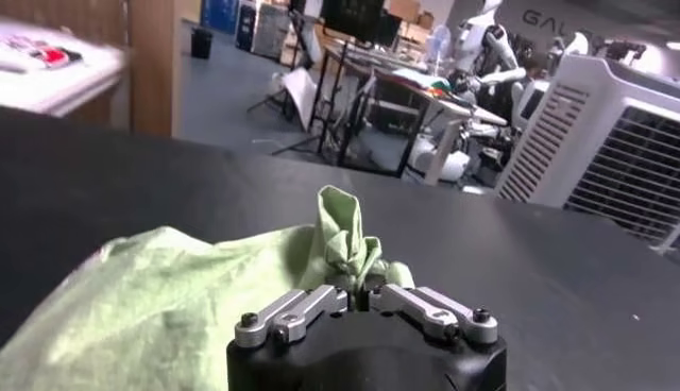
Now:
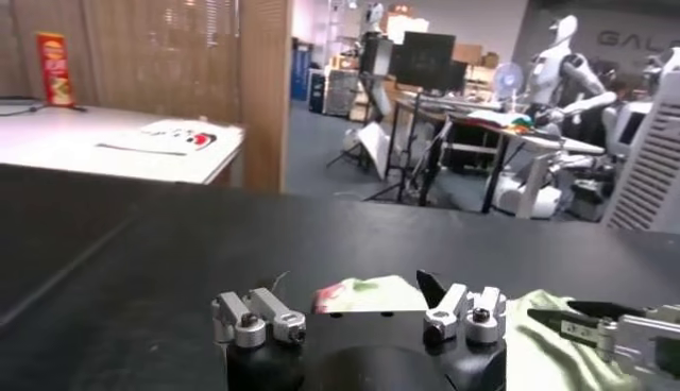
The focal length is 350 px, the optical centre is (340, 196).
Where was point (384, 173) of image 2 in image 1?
[307, 124]
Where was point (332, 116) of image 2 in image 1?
[260, 56]
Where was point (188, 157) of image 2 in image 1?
[29, 77]
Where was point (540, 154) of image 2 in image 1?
[451, 120]
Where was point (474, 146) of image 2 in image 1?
[399, 105]
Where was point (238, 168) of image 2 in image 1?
[122, 101]
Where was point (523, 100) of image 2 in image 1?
[448, 65]
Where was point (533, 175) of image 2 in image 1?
[445, 140]
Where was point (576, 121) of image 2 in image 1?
[491, 92]
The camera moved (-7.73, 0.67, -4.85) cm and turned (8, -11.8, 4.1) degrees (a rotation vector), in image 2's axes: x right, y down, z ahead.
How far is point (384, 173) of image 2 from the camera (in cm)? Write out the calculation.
Match in image 1: (307, 124)
Lens distortion: small
Without the rotation = (307, 124) rotated by (-8, 11.8, -4.1) degrees = (376, 174)
Disparity in x = 376 - 384 = -8 px, too small to triangulate
Depth ≈ 345.5 cm
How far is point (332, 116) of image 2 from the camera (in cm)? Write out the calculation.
Match in image 1: (260, 56)
Lens distortion: small
Without the rotation = (260, 56) rotated by (-8, 11.8, -4.1) degrees = (328, 116)
Disparity in x = 328 - 332 = -4 px, too small to triangulate
Depth ≈ 636.2 cm
